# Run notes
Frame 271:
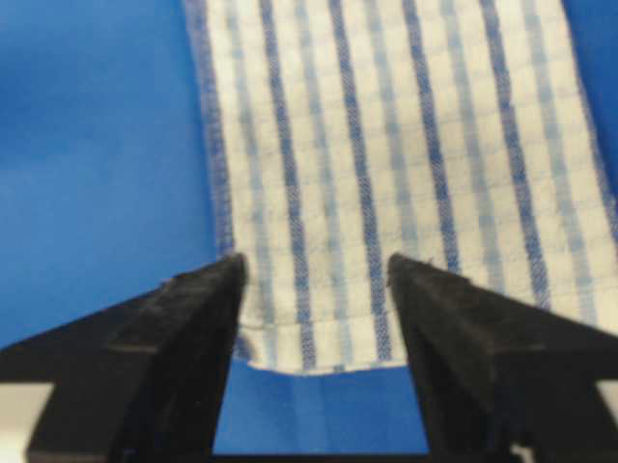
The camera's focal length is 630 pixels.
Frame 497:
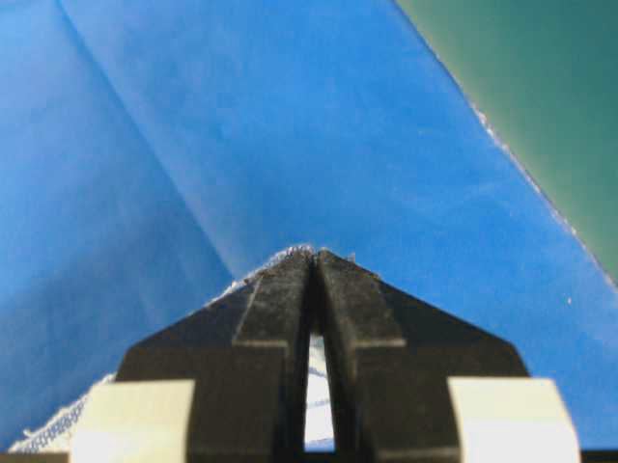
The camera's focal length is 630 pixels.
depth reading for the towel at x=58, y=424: 30.2 cm
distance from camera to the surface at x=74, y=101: 35.9 cm
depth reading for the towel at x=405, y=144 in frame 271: 22.9 cm
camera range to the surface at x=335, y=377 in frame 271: 22.8 cm
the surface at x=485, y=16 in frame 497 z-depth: 39.2 cm
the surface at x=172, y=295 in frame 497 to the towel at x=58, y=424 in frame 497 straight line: 8.2 cm
